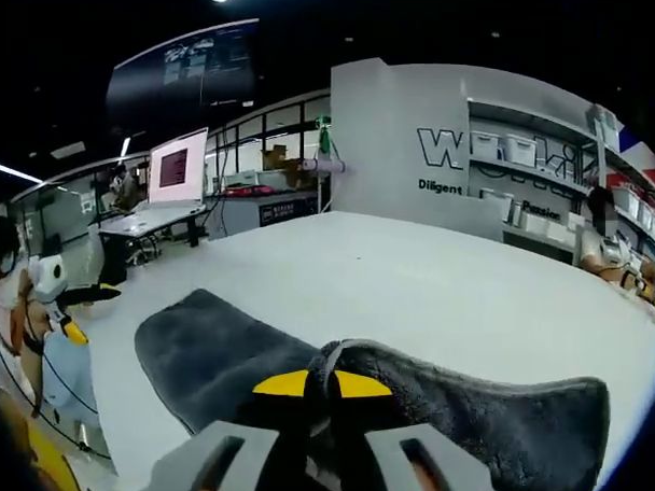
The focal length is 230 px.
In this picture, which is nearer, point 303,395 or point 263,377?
point 303,395

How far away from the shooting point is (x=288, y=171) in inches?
110.39

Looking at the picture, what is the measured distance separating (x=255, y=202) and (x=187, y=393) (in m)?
2.255

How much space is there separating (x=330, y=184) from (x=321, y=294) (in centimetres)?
268.0

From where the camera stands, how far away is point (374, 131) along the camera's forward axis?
2.496 m

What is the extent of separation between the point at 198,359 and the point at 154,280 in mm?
344

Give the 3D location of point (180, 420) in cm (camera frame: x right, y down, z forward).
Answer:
(-14.3, 16.5, 13.4)

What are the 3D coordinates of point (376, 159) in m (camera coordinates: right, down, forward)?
(0.598, -1.055, 2.597)

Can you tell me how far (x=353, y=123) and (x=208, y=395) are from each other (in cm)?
298.5

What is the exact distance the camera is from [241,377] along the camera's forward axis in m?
0.192

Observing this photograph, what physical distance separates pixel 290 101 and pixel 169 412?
4.450 meters

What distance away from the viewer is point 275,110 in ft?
12.720

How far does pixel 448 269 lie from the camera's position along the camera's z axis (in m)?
0.517

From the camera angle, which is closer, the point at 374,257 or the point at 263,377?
the point at 263,377

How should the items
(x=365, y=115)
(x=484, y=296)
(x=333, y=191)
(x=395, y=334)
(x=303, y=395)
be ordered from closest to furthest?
(x=303, y=395)
(x=395, y=334)
(x=484, y=296)
(x=365, y=115)
(x=333, y=191)

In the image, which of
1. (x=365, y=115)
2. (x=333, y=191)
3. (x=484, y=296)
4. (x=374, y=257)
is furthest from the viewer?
(x=333, y=191)

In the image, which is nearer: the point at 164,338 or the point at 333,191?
the point at 164,338

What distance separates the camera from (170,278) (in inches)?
17.25

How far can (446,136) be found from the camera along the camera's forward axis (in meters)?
2.111

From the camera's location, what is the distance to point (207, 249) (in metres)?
0.640

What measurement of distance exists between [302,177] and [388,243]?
2.416 metres

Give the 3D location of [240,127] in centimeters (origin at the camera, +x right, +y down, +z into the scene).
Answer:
(-199.4, -280.8, 452.8)

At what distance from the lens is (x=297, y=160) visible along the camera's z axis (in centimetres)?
282.6
